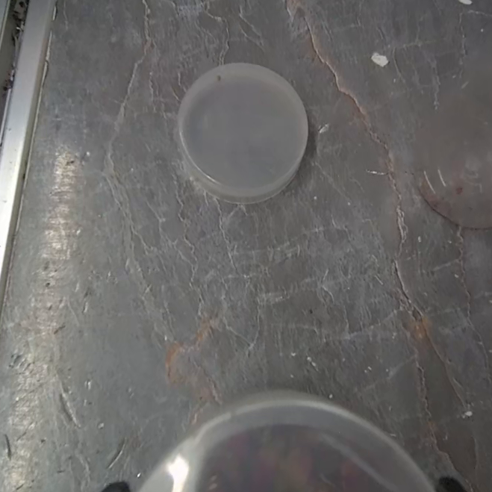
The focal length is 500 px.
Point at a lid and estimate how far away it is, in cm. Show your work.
Position in the image: (239, 114)
Endpoints: (242, 63), (242, 202)
Size in the image = 202 - 63 = 139 px
Actual size ≈ 5.7 cm
Distance from the camera = focal length · actual size / size in the image = 500 · 5.7 / 139 = 20.5 cm
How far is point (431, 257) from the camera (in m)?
0.222
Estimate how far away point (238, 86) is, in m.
0.216
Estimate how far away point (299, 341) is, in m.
0.205
